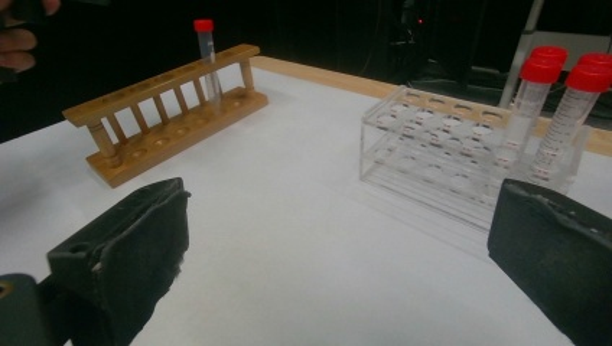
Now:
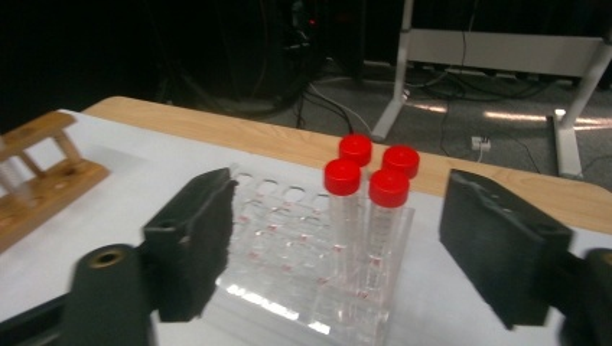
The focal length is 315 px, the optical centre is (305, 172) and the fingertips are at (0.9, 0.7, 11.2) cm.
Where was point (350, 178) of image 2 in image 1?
[552, 66]
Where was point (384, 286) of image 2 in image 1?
[565, 167]
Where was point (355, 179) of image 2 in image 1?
[556, 69]
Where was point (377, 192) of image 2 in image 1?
[580, 77]
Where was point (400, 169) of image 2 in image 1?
[602, 65]
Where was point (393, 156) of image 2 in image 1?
[592, 57]
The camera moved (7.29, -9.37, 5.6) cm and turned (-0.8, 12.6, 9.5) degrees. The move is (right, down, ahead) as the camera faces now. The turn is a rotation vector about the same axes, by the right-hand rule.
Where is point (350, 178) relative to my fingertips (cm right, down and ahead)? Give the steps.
Match in image 1: (552, 66)
Lens distortion: small
With the camera's turn undone = (552, 66) rotated by (0.8, -12.6, -9.5) degrees = (439, 45)
Parallax in y = 45 - 178 = -133 px
Pixels from centre = 45 - 172 = -127 px
Depth = (focal length * move down - pixels from centre * move ahead) / parallax = (315 * (-9.37) - (-127) * 5.6) / (-133) = (-2951.55 - (-711.2)) / (-133) = -2240.35 / (-133) = 16.8 cm
Right of the camera = (x - centre x) * depth / focal length = (350 - 305) * 16.8 / 315 = 2.4 cm
Down from the camera = (y - centre y) * depth / focal length = (178 - 172) * 16.8 / 315 = 0.3 cm
Offset = (right, down, depth) - fingertips = (2.4, 0.3, 16.8) - (0.9, 0.7, 11.2) = (1.5, -0.4, 5.6) cm
Would closing now pinch that exact spot? no
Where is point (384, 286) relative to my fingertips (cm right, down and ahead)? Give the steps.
Match in image 1: (565, 167)
Lens distortion: small
With the camera's turn undone = (565, 167) rotated by (0.8, -12.6, -9.5) degrees = (462, 132)
Parallax in y = 132 - 286 = -154 px
Pixels from centre = 132 - 172 = -40 px
Depth = (focal length * move down - pixels from centre * move ahead) / parallax = (315 * (-9.37) - (-40) * 5.6) / (-154) = (-2951.55 - (-224)) / (-154) = -2727.55 / (-154) = 17.7 cm
Right of the camera = (x - centre x) * depth / focal length = (384 - 305) * 17.7 / 315 = 4.4 cm
Down from the camera = (y - centre y) * depth / focal length = (286 - 172) * 17.7 / 315 = 6.4 cm
Offset = (right, down, depth) - fingertips = (4.4, 6.4, 17.7) - (0.9, 0.7, 11.2) = (3.5, 5.7, 6.5) cm
Would closing now pinch that exact spot? no
